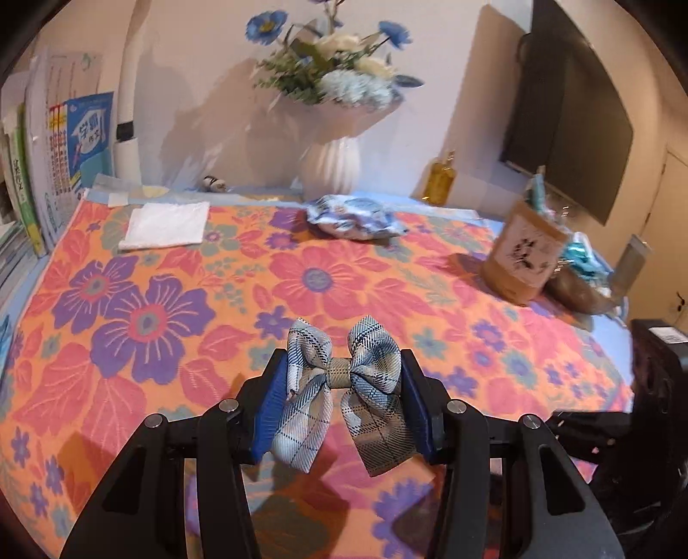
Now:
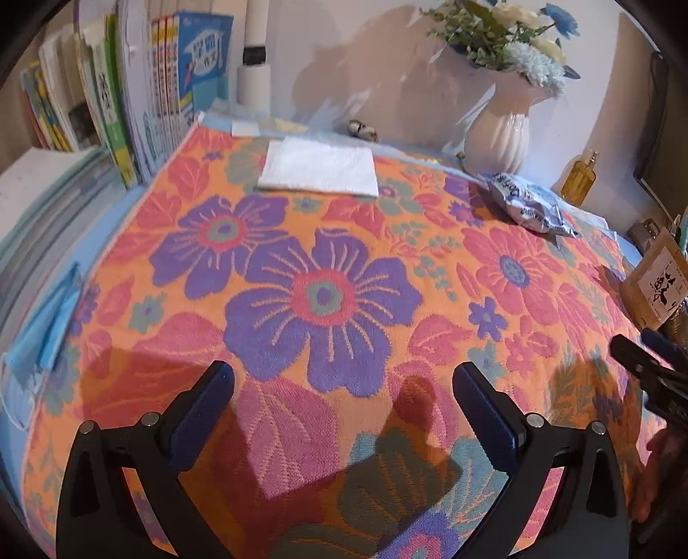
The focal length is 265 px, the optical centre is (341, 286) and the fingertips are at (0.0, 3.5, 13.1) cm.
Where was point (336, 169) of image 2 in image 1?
[177, 225]
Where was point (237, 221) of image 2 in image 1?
[104, 278]
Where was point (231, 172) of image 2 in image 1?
[104, 239]
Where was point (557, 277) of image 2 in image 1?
[377, 275]
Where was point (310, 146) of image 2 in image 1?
[162, 208]
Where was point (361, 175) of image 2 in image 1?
[193, 227]
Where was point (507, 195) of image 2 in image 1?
[316, 215]
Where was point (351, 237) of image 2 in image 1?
[173, 278]
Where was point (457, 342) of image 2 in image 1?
[240, 343]
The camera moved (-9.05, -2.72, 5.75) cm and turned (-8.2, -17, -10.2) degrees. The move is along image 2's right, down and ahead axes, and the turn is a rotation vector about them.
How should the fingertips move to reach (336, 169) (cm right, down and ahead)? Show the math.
Same point in image 1: (177, 225)
Lens distortion: too large to triangulate
Depth by eye ≈ 24.1 cm
Right of the camera ≈ -0.5 cm
Down from the camera ≈ -11.5 cm
From the fingertips = (right, down, depth) - fingertips = (-0.5, -11.5, 24.1) - (0.0, 3.5, 13.1) = (-0.5, -15.0, 11.0) cm
Between the fingers? no
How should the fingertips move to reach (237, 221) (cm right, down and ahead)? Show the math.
Same point in image 1: (104, 278)
Lens distortion: too large to triangulate
Depth by eye ≈ 18.7 cm
Right of the camera ≈ -7.9 cm
Down from the camera ≈ -5.0 cm
From the fingertips = (right, down, depth) - fingertips = (-7.9, -5.0, 18.7) - (0.0, 3.5, 13.1) = (-7.9, -8.5, 5.6) cm
Between the fingers? no
